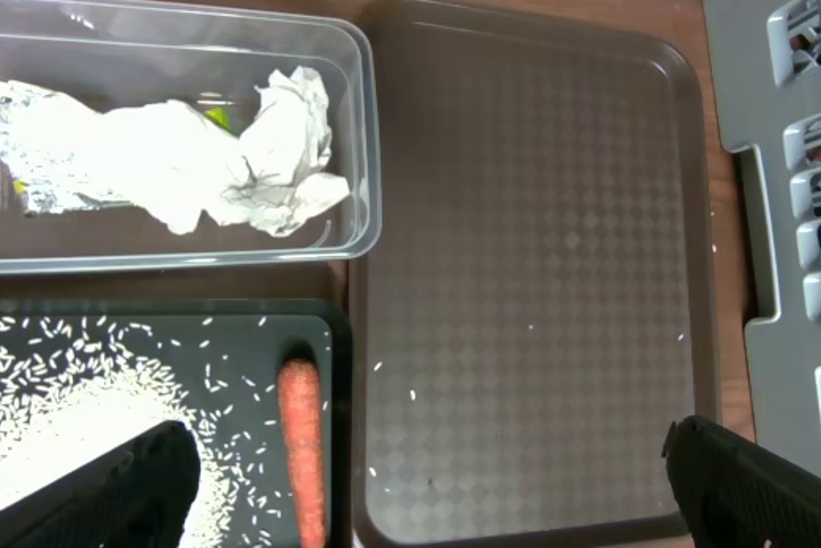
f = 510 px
How far away does the carrot seen at [300, 376] sit from the point where this was shot? Reply in plain English. Answer: It's about 322 mm away.
how much left or right till im lined up with the carrot seen at [300, 376]
Reply in plain English. Answer: Roughly 79 mm to the left for the carrot seen at [300, 376].
